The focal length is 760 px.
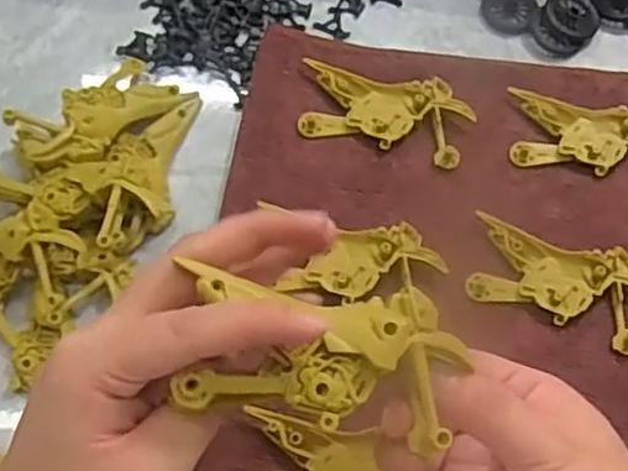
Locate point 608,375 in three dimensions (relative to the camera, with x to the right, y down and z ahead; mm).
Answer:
(157, 75, 394)

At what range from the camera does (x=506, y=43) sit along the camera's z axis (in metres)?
0.496

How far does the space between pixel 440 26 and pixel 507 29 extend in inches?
1.76

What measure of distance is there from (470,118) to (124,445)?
0.953 feet

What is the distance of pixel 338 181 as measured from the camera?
0.450 metres

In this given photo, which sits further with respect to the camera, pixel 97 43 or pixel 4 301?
pixel 97 43

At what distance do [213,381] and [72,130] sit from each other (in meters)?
0.231

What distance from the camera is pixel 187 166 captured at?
18.35 inches

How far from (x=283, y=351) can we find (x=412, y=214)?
202mm

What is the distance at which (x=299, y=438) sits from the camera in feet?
1.253

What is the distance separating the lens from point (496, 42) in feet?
1.634

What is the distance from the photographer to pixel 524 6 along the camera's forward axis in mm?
503

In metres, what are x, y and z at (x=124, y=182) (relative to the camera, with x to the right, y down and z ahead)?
(-0.099, -0.028, 0.415)

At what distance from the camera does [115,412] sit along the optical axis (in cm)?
24.8

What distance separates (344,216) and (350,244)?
0.025 metres

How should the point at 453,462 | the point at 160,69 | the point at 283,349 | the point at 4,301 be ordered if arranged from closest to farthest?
the point at 283,349 → the point at 453,462 → the point at 4,301 → the point at 160,69

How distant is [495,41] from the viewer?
1.632ft

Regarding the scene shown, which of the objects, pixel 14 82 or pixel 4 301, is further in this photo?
pixel 14 82

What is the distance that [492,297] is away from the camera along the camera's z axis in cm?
41.3

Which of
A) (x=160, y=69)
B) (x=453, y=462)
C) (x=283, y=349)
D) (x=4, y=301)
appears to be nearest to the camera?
(x=283, y=349)

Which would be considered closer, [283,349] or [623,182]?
[283,349]

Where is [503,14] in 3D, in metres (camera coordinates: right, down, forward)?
(0.128, -0.149, 0.504)
